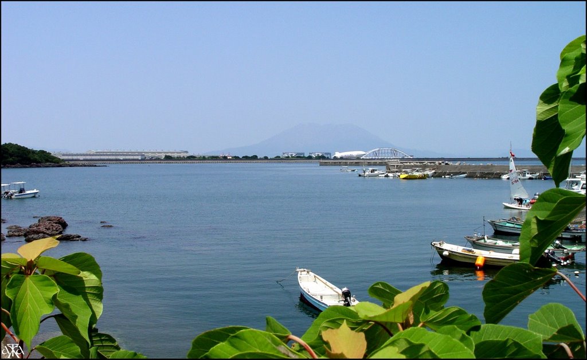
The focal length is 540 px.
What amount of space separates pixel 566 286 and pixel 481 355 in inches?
872

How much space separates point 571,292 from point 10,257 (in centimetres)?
2132

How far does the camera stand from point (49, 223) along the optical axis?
34.5 meters

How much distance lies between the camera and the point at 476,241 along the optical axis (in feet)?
87.8

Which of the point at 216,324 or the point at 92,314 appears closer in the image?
the point at 92,314

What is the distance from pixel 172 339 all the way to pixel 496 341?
15.5m

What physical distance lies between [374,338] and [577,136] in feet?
2.23

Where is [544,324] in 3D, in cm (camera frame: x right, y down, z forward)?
(72, 41, 155)

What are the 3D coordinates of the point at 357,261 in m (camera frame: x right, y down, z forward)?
(2.99, 3.77, 24.97)

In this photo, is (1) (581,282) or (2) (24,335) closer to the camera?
(2) (24,335)

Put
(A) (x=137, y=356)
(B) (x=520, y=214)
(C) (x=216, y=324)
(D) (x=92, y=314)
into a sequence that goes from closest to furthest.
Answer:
(A) (x=137, y=356) < (D) (x=92, y=314) < (C) (x=216, y=324) < (B) (x=520, y=214)

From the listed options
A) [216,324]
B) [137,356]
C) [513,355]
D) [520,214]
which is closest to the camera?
[513,355]

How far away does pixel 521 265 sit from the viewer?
4.45 ft

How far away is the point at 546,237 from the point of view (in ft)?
4.25

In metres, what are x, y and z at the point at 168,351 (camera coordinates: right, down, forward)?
(-3.36, 4.61, 14.50)

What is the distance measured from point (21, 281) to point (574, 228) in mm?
31983

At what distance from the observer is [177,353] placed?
14.1 metres

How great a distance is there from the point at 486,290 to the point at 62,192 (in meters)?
72.4

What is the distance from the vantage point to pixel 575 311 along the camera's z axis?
1803 centimetres

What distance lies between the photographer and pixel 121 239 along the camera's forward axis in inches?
1270

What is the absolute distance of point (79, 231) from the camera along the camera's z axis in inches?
1405

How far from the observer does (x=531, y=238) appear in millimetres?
1312
